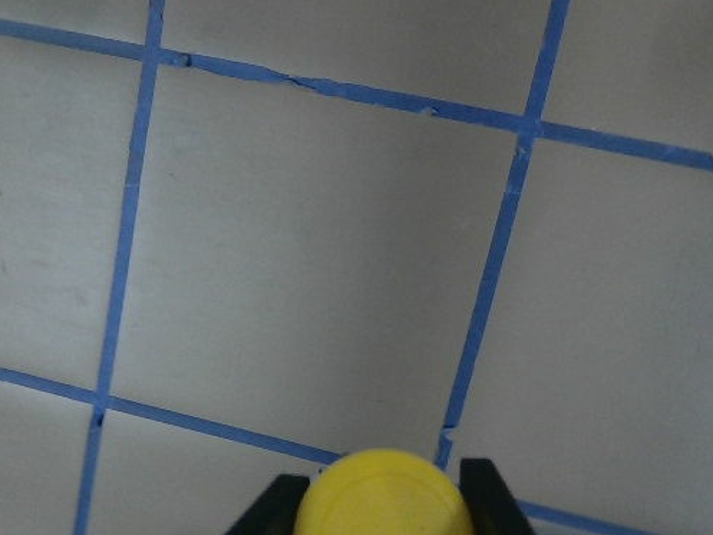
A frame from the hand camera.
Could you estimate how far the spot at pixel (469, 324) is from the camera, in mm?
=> ~430 mm
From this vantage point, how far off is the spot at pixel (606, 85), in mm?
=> ~392 mm
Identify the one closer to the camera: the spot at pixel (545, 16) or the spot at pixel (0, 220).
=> the spot at pixel (545, 16)
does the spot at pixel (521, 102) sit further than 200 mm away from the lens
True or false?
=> true
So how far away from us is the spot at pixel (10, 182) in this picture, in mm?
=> ~444 mm
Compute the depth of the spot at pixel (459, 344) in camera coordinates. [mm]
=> ~433 mm
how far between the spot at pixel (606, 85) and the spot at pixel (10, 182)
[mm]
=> ~386 mm
